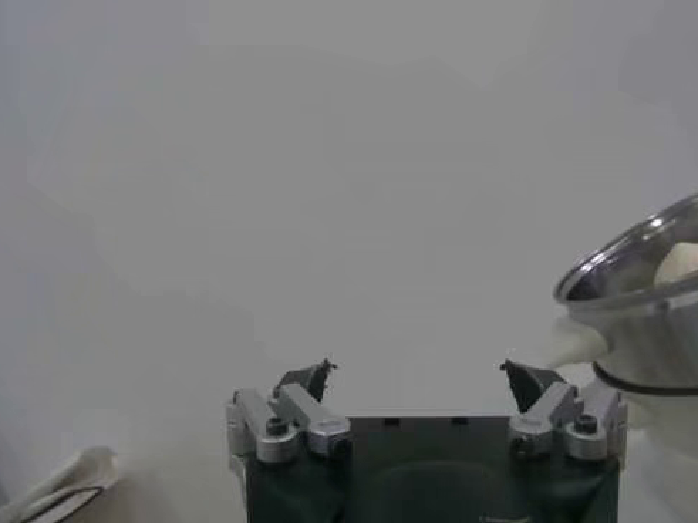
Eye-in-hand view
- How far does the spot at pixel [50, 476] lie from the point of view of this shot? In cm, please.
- 63.9 centimetres or so.
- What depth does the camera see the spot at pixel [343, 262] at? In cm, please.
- The spot at pixel [343, 262] sits about 60.9 centimetres away.
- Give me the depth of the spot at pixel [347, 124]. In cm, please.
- Close to 58.9 centimetres.
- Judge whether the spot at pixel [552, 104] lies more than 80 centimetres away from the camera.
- no
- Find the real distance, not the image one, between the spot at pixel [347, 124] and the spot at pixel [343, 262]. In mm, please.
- roughly 174 millimetres
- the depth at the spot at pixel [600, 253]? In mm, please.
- Depth: 436 millimetres.
